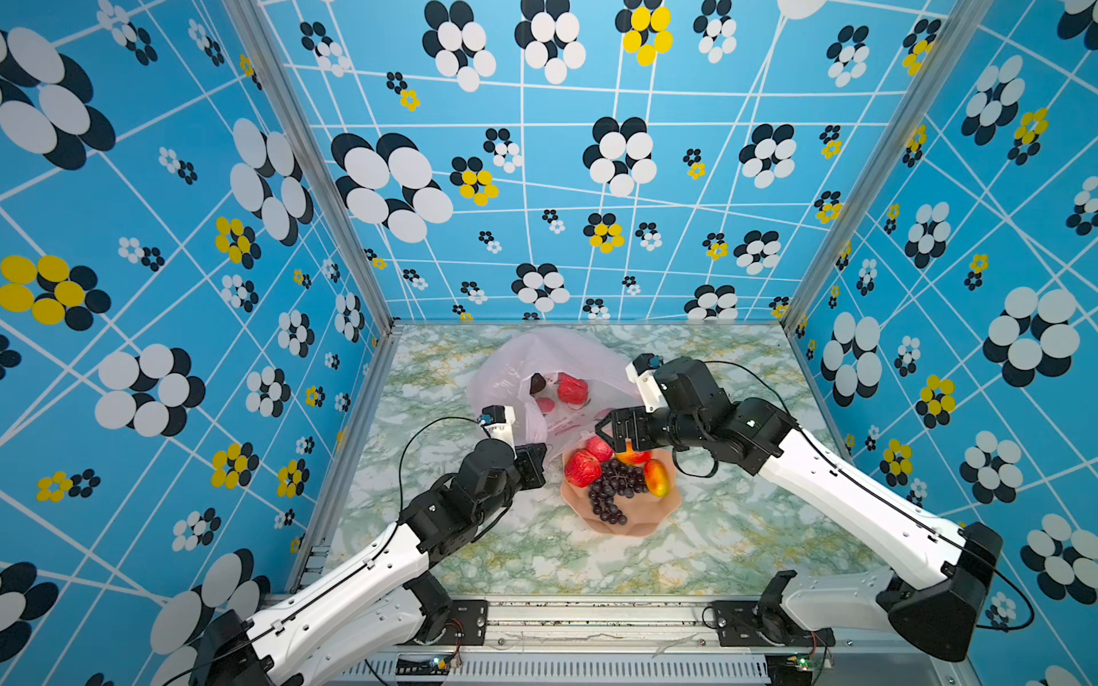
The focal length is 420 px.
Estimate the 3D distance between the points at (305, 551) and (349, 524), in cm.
11.6
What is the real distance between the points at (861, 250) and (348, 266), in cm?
124.0
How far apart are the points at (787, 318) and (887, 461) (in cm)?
47.3
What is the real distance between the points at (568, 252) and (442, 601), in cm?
81.9
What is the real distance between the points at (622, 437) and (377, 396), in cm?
72.7
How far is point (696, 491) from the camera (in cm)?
90.8
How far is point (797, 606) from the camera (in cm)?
61.1
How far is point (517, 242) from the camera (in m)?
1.07
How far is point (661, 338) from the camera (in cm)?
120.1
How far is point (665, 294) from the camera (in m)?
1.20
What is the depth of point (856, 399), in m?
1.00
